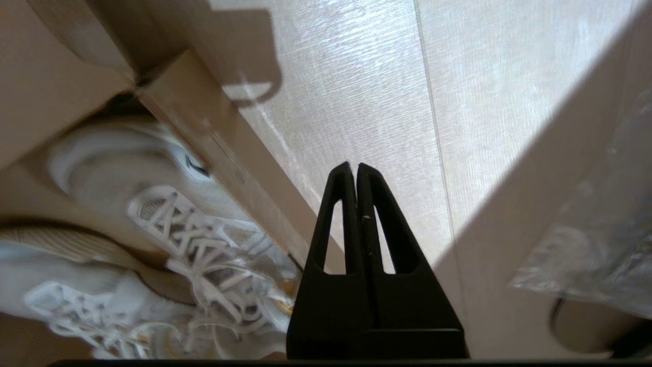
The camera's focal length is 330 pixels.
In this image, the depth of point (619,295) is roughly 52.3 cm.
